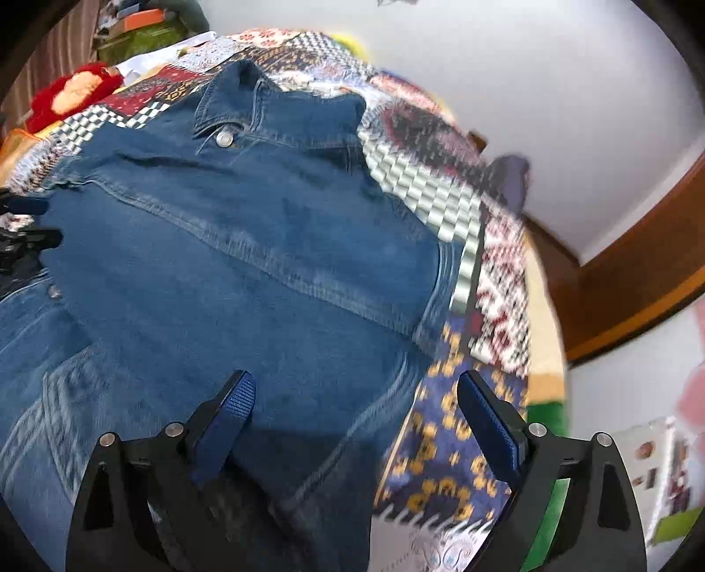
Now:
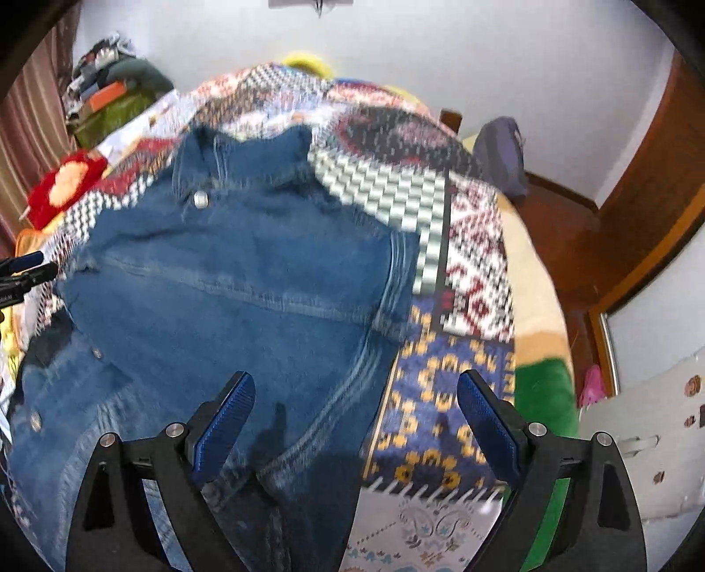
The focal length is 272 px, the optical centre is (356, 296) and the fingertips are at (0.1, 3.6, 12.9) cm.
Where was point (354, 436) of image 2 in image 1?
[374, 459]
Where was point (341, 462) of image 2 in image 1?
[361, 491]
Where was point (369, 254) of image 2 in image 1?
[413, 256]
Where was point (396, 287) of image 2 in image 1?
[440, 300]
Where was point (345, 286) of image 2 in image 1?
[388, 285]
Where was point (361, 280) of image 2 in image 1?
[405, 283]
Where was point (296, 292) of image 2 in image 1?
[331, 278]
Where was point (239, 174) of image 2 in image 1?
[275, 125]
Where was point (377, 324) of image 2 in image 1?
[418, 337]
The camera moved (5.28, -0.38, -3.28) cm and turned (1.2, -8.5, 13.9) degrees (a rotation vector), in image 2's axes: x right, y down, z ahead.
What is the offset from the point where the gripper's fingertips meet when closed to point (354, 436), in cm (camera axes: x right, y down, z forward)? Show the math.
Match in image 1: (374, 459)
Lens distortion: too large to triangulate
Estimated depth ≈ 14.5 cm
Right of the camera ≈ -0.1 cm
Down from the camera ≈ 8.3 cm
Offset = (right, down, depth) - fingertips = (-0.1, 8.3, 14.5) - (0.1, 3.6, 12.9) = (-0.2, 4.7, 1.6) cm
Between the fingers? no
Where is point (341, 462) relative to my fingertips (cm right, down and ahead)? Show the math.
Match in image 1: (361, 491)
Lens distortion: too large to triangulate
Estimated depth ≈ 13.5 cm
Right of the camera ≈ -0.9 cm
Down from the camera ≈ 9.6 cm
Offset = (right, down, depth) - fingertips = (-0.9, 9.6, 13.5) - (0.1, 3.6, 12.9) = (-1.0, 6.0, 0.6) cm
Between the fingers? no
